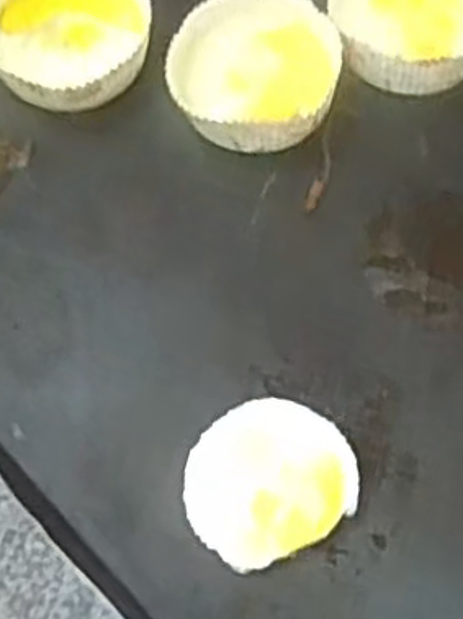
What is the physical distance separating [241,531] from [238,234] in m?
0.165

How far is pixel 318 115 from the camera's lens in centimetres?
53.8

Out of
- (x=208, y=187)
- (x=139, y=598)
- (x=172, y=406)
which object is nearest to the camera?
(x=139, y=598)

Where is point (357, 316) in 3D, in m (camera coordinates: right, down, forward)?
(0.066, 0.004, 0.503)

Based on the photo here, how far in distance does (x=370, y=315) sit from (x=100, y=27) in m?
0.237

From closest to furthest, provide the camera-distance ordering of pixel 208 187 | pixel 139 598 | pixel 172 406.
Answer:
1. pixel 139 598
2. pixel 172 406
3. pixel 208 187

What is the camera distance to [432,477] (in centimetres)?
46.5

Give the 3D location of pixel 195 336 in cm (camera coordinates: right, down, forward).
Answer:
(-1.8, 1.4, 50.4)

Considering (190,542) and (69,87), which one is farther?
(69,87)

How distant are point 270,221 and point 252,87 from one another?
75 mm

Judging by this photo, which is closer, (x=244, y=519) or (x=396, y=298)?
(x=244, y=519)

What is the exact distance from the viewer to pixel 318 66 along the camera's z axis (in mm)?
543

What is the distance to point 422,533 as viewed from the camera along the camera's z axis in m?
0.452

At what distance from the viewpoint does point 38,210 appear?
1.786ft

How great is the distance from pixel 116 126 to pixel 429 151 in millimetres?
176

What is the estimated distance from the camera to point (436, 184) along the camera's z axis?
1.744 ft

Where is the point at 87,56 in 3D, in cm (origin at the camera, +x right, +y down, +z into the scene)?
(-8.0, -14.2, 57.3)

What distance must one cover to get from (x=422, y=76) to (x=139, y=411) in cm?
24.3

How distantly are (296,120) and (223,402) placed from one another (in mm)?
162

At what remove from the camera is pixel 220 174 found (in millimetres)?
546

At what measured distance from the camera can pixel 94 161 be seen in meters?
0.555

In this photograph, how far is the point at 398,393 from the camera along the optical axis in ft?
1.594
